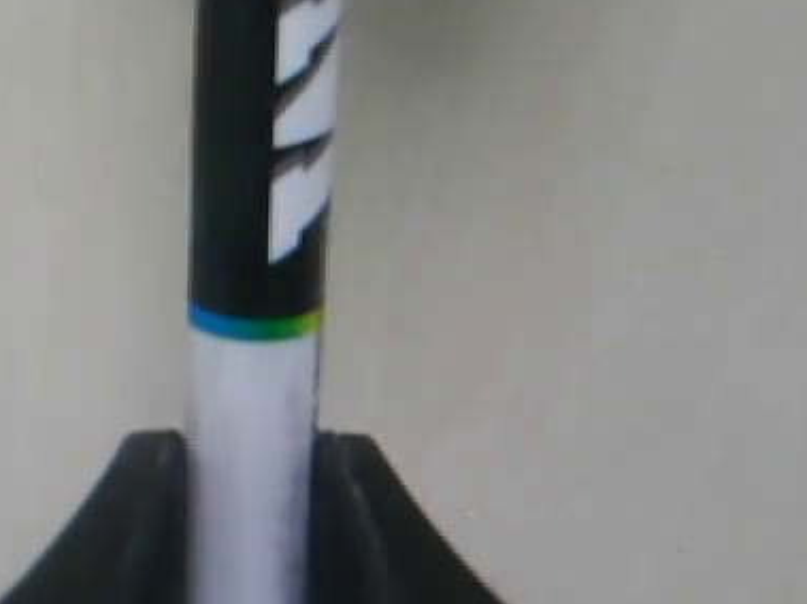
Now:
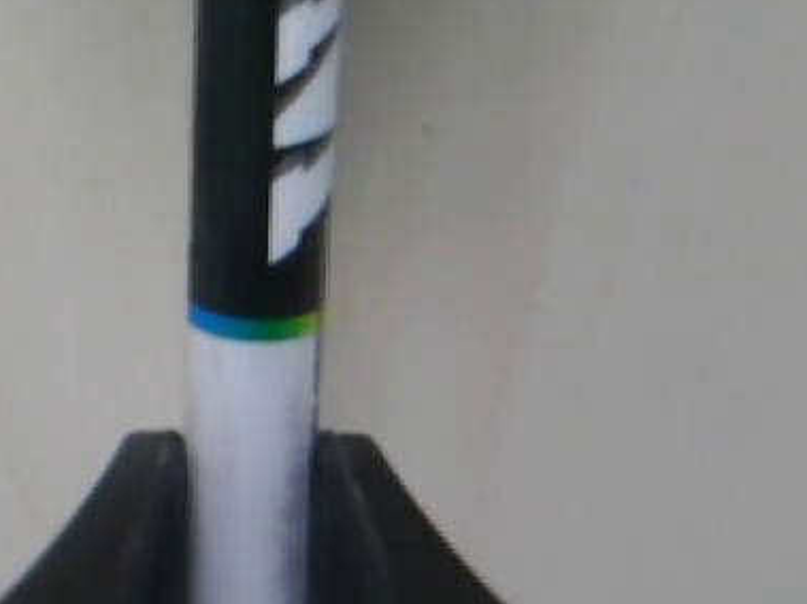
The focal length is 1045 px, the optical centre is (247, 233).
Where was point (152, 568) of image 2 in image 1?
on the gripper
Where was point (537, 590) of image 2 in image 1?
[627, 140]
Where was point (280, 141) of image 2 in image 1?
moved
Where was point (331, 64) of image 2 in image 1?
moved
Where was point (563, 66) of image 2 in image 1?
out of view
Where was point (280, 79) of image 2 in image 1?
moved
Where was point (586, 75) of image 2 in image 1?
out of view
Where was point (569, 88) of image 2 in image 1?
out of view
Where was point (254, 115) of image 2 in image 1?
moved
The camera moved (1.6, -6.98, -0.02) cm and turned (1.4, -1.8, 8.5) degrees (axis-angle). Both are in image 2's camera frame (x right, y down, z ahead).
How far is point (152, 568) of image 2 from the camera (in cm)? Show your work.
Same point in image 1: it moves with the camera, so can't triangulate
Estimated depth ≈ 8.6 cm
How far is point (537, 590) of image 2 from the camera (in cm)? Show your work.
Same point in image 1: (627, 140)
Lens distortion: small
Without the rotation = (627, 140) rotated by (-1.4, 1.8, -8.5) degrees = (647, 107)
Shift in y = 107 − 590 = -483 px
Pixels from centre = 107 − 233 = -126 px
Depth = (focal length × move down − pixels from centre × move ahead) ÷ shift = (1045 × (-6.98) − (-126) × (-0.02)) ÷ (-483) = (-7294.1 − 2.52) ÷ (-483) = -7296.62 ÷ (-483) = 15.1 cm
